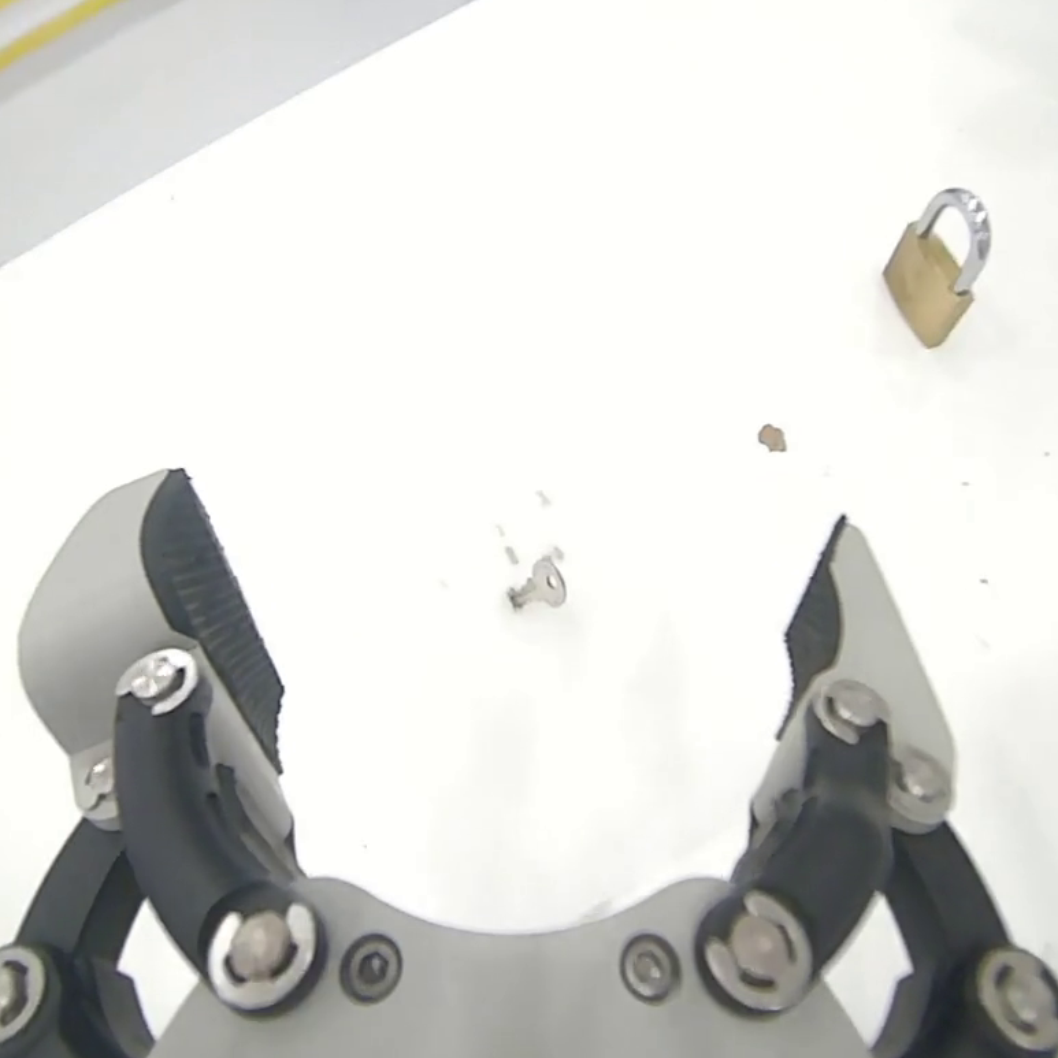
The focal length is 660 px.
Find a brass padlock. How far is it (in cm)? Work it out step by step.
Position in the image: (930, 288)
Edges: (908, 322), (975, 196)
Size in the image = sqrt((975 - 908)^2 + (322 - 196)^2) = 143 px
Real size ≈ 5.8 cm
Distance from the camera = focal length * real size / size in the image = 660 * 5.8 / 143 = 26.8 cm
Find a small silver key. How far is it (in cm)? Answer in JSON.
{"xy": [546, 583], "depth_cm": 26.8}
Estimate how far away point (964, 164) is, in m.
0.32
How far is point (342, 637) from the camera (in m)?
0.28
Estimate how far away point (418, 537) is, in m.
0.29
